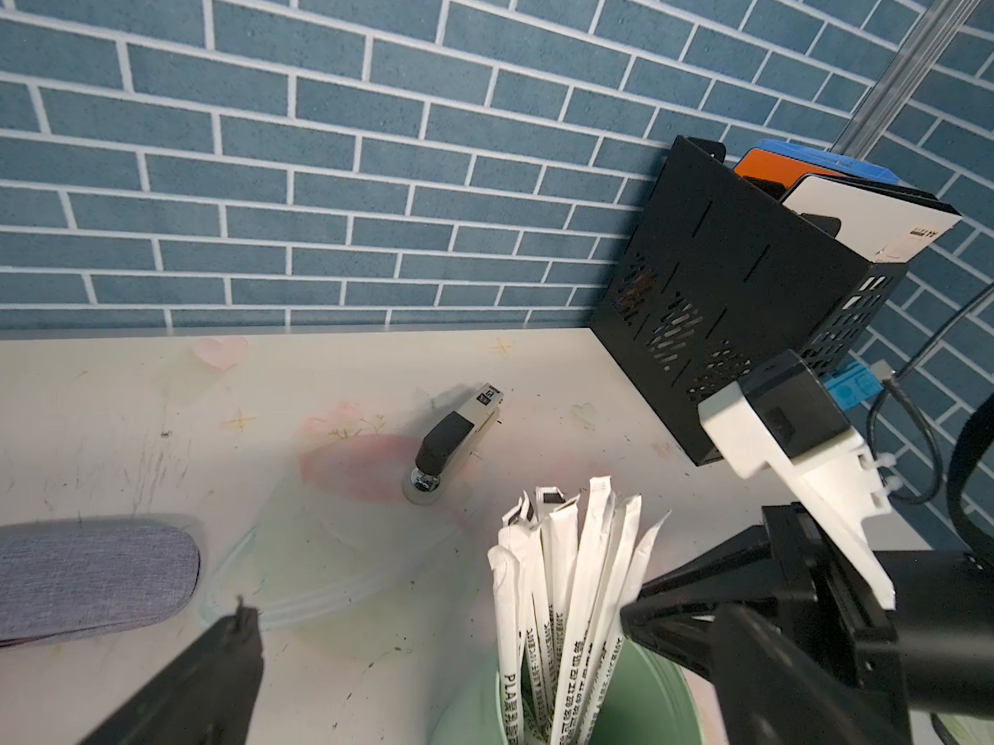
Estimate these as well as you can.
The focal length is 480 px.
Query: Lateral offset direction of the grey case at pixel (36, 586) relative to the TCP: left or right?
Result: Left
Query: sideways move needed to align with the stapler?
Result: 0.026 m to the left
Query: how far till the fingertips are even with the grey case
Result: About 0.139 m
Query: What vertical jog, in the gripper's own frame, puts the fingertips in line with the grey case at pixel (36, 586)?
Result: 0.168 m down
